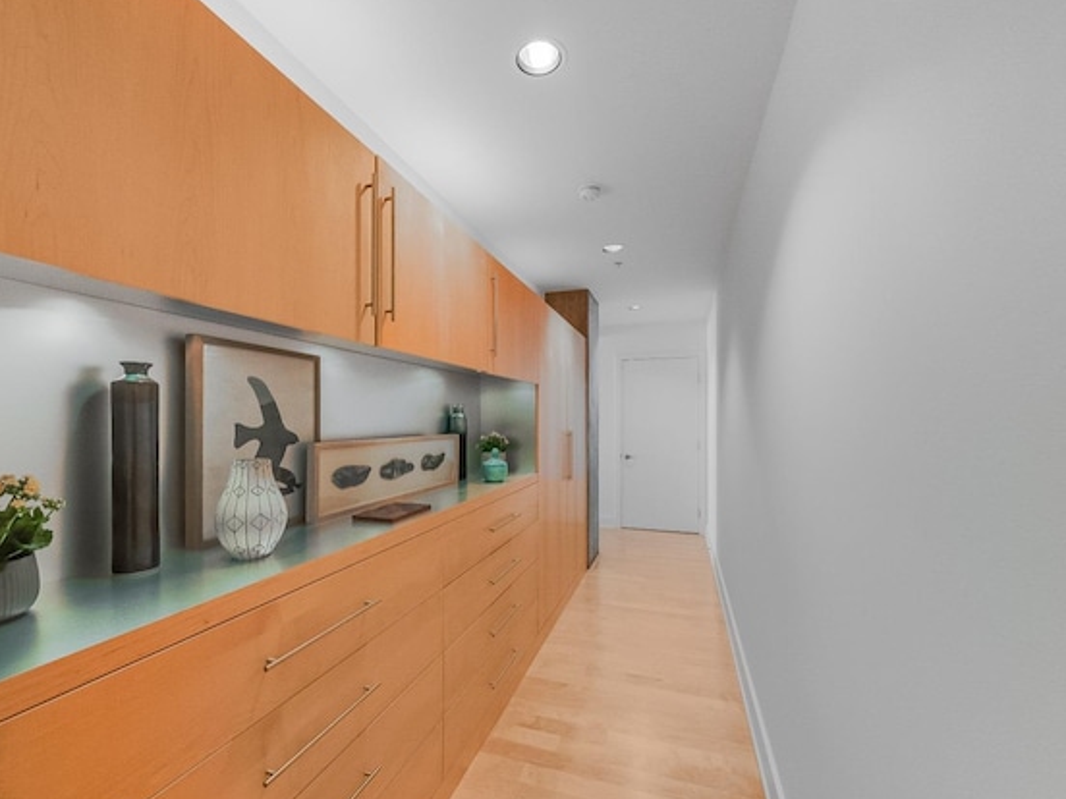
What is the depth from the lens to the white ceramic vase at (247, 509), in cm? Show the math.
Edges: (251, 457), (251, 560)
Physical span across the line of sight ≈ 23.2 cm
Apparent span = 560 - 457 = 103 px
Focal length ≈ 490 px
Depth = focal length * physical span / apparent span = 490 * 23.2 / 103 = 110.4 cm
